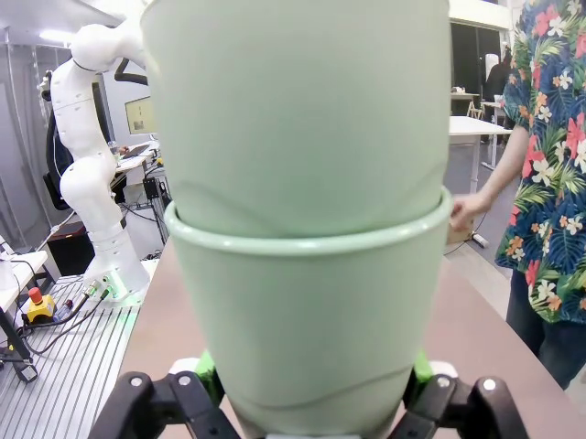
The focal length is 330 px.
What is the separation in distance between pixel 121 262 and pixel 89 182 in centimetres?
25.3

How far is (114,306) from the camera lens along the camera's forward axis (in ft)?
2.660

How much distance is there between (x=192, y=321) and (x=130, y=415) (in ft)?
1.602

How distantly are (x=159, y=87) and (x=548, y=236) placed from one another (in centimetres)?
67.2

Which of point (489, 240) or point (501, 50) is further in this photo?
point (501, 50)

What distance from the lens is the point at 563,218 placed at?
0.446m

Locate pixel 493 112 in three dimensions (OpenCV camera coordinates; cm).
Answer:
(267.8, -158.2, 359.8)

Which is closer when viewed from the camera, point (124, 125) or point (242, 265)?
point (242, 265)

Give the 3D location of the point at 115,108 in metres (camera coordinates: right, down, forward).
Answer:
(-2.064, -1.440, 3.256)

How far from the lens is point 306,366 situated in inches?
2.99

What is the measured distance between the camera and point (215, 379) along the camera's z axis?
0.343 ft

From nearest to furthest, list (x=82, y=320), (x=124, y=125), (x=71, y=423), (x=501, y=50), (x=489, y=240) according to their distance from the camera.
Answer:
(x=71, y=423), (x=82, y=320), (x=489, y=240), (x=124, y=125), (x=501, y=50)

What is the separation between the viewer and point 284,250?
6.3 centimetres

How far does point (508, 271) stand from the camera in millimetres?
1891

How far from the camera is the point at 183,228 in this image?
72 millimetres

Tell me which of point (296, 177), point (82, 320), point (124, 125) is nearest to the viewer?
point (296, 177)

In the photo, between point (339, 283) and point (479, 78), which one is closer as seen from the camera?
point (339, 283)

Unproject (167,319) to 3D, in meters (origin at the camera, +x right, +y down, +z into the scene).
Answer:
(-0.223, 0.157, 0.540)

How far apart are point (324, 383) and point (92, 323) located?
900 millimetres

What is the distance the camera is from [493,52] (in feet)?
15.722

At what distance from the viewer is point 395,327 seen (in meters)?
0.075

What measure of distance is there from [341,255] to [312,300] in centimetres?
1.2

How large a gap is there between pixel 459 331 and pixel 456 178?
3253 millimetres
